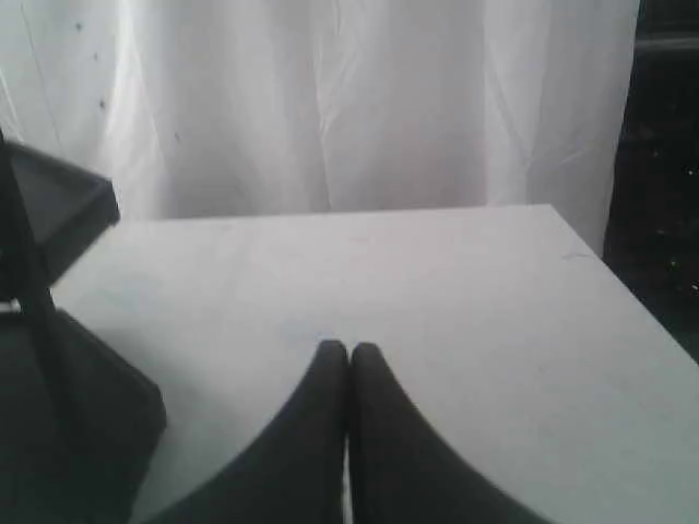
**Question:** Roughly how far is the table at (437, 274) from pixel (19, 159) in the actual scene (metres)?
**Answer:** Roughly 0.361 metres

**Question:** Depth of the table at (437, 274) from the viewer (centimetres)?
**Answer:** Roughly 52.9 centimetres

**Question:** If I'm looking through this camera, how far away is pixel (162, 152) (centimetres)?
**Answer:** Roughly 73.5 centimetres

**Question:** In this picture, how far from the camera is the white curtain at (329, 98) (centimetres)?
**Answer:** Roughly 69.9 centimetres

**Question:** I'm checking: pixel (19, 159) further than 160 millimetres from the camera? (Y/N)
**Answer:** Y

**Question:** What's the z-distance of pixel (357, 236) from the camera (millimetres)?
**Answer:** Roughly 627 millimetres

